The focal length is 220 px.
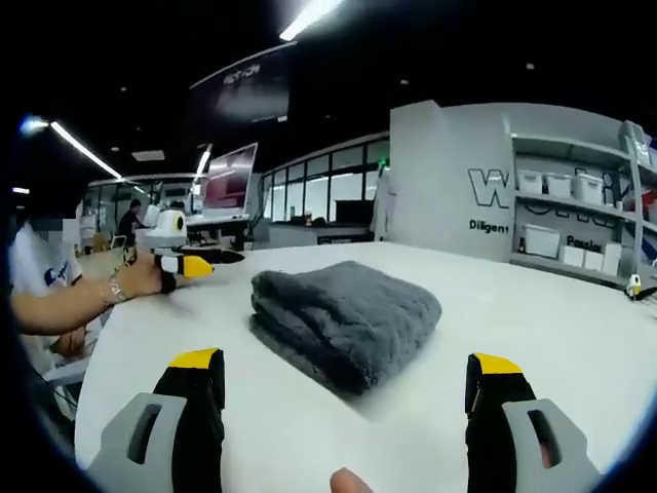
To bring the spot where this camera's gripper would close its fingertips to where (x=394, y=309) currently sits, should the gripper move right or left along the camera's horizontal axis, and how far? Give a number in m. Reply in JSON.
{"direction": "right", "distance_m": 0.039}

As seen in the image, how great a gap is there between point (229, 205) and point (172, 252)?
0.446m

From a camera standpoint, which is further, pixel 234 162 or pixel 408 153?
pixel 408 153

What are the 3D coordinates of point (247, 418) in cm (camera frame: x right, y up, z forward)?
(-6.8, -11.7, 11.4)

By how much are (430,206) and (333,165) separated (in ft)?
9.301

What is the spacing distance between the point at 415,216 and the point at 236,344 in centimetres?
282.8

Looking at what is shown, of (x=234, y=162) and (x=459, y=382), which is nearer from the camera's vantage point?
(x=459, y=382)

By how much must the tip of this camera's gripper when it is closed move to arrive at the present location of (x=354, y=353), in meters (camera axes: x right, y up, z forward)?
(-0.002, -0.012, 0.013)

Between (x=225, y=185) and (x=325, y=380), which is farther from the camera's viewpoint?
(x=225, y=185)

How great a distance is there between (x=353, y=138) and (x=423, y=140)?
6.451ft

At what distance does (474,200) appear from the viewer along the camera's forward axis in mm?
2189

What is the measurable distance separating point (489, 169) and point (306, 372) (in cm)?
278.7

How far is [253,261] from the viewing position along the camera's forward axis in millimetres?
614

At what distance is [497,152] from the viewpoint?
1.855m

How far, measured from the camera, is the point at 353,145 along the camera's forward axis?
13.603 ft

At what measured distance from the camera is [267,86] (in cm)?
51.6

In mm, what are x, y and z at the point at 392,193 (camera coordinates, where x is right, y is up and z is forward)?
(690, 857, 2781)

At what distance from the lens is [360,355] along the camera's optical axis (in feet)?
0.456

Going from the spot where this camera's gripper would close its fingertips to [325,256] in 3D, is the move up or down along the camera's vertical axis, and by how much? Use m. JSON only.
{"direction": "up", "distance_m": 0.059}

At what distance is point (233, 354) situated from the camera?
0.185 meters

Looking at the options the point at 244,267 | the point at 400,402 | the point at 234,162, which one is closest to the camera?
the point at 400,402

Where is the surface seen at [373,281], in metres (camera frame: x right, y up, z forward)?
(0.038, -0.030, 0.259)

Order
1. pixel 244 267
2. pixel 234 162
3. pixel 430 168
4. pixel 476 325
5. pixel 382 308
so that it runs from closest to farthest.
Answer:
pixel 382 308 → pixel 476 325 → pixel 244 267 → pixel 234 162 → pixel 430 168

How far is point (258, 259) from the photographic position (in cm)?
64.1

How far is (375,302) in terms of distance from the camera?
20.5 centimetres

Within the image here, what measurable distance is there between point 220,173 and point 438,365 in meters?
0.887

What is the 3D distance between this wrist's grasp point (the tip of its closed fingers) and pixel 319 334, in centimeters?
5.4
